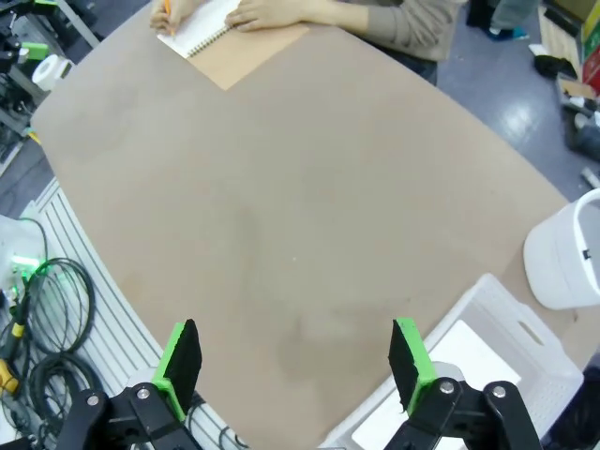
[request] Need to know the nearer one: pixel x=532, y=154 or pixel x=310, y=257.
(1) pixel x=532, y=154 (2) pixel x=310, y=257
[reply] 2
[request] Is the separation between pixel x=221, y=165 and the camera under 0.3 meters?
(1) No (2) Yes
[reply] 1
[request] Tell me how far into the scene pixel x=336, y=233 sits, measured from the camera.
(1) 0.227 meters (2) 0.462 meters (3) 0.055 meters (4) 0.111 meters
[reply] 2
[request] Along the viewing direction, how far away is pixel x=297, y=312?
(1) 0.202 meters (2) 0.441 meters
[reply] 2
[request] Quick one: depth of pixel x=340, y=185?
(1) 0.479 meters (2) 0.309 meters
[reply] 1
